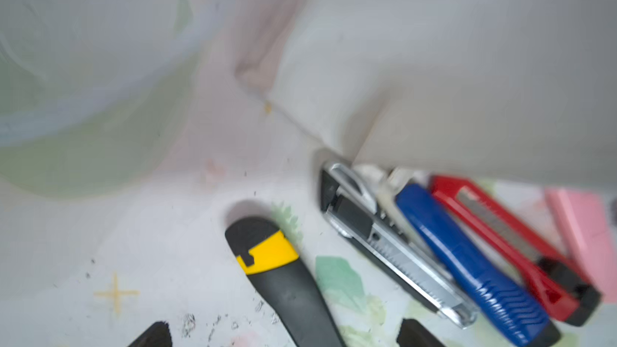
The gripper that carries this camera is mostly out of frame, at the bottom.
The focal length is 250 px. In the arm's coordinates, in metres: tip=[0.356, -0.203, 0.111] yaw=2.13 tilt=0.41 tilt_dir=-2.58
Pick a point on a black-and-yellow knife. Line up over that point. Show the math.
Black-and-yellow knife: pixel (278, 274)
Where the gripper would land: (288, 267)
Gap right in the picture ≈ -0.006 m
Gap up in the picture ≈ -0.004 m
Picture right, in the arm's axes = (cos(yaw), sin(yaw)) = (cos(2.13), sin(2.13)) = (-0.531, 0.848)
Picture up, in the arm's axes = (-sin(yaw), cos(yaw)) = (-0.848, -0.531)
Move = gap right · picture right + gap up · picture up = -0.006 · (-0.531, 0.848) + (-0.004) · (-0.848, -0.531) = (0.007, -0.003) m
New position = tip + move = (0.356, -0.203) + (0.007, -0.003) = (0.363, -0.206) m
Length of the move = √(0.007² + (-0.003)²) = 0.008 m
Lined up to begin with (within 0.02 m)? 0.008 < 0.02, so yes
